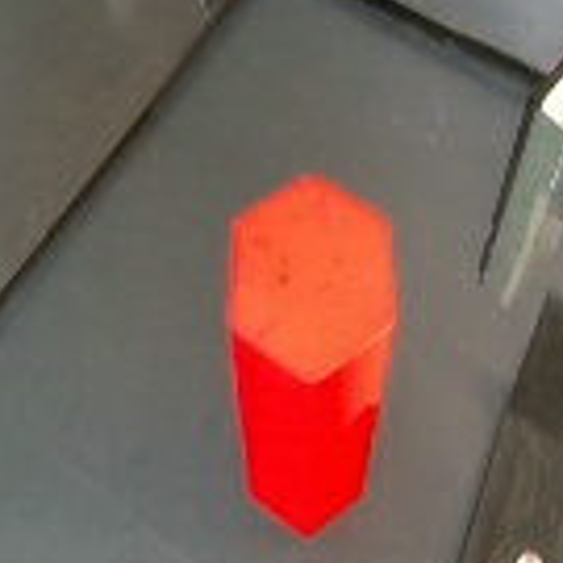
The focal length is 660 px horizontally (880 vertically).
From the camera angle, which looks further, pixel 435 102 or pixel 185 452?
pixel 435 102

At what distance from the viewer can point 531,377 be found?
259 mm

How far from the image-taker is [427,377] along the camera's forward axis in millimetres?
279

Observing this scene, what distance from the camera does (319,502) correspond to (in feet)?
0.76

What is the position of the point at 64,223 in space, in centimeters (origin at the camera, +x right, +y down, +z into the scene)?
(-10.3, -2.1, 31.5)

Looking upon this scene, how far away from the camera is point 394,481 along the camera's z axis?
0.855ft

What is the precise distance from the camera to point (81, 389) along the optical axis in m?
0.28

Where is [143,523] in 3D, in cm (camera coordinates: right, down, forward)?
(-5.2, 6.9, 25.6)

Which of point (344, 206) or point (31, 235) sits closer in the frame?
point (344, 206)

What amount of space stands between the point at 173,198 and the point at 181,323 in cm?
5.4

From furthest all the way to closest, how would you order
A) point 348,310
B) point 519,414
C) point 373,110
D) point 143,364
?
point 373,110 → point 143,364 → point 519,414 → point 348,310

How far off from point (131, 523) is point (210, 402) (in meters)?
0.05

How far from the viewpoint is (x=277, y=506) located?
24.8cm

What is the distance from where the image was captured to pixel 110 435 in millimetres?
271

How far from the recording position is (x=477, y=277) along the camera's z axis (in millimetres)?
299

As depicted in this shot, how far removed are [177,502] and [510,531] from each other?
0.13 m

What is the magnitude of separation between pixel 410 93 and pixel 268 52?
0.08 m

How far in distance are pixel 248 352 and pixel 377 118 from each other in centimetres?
19.0

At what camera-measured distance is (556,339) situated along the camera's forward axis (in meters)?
0.25

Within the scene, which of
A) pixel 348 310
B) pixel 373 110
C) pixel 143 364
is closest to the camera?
pixel 348 310

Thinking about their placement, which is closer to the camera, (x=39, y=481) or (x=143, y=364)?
(x=39, y=481)

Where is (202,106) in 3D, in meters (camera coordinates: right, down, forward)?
(-0.042, -0.070, 0.346)

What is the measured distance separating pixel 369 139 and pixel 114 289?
0.14 m
